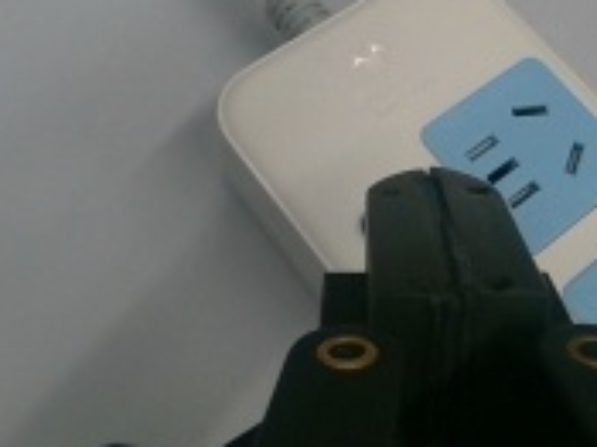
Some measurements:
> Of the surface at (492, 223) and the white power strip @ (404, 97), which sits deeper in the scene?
white power strip @ (404, 97)
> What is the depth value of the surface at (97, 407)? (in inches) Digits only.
6.3
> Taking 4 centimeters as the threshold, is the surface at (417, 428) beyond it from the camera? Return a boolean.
true
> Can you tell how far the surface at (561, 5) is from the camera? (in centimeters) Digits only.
19.7
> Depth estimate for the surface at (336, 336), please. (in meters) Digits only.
0.075
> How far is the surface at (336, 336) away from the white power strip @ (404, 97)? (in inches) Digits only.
3.5
